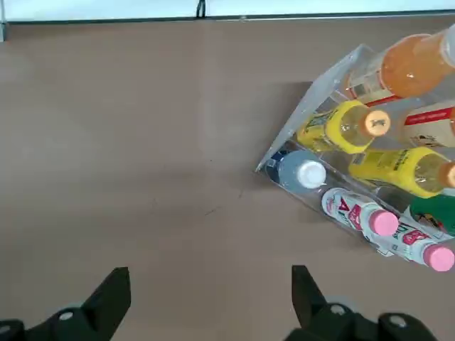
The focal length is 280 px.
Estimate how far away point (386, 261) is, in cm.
63.3
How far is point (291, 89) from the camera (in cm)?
59.7
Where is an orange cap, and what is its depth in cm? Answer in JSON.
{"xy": [377, 121], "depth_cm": 29.9}
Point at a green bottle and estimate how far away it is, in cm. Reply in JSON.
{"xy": [435, 211], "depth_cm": 46.5}
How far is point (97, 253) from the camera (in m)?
0.61
